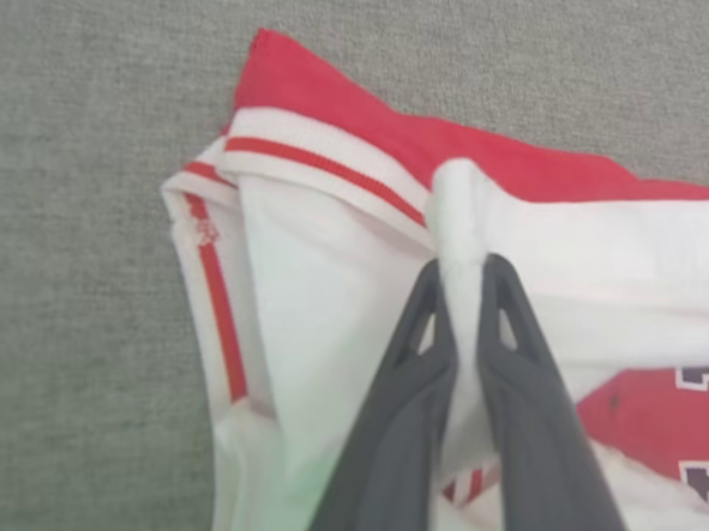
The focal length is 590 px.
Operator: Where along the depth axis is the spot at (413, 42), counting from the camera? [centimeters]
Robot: 18.0
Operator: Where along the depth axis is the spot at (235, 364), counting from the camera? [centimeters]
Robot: 14.2
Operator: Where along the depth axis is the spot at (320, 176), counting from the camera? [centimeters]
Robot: 14.2
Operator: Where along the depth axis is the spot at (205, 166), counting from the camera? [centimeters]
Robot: 15.4
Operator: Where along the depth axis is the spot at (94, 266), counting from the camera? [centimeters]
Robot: 14.5
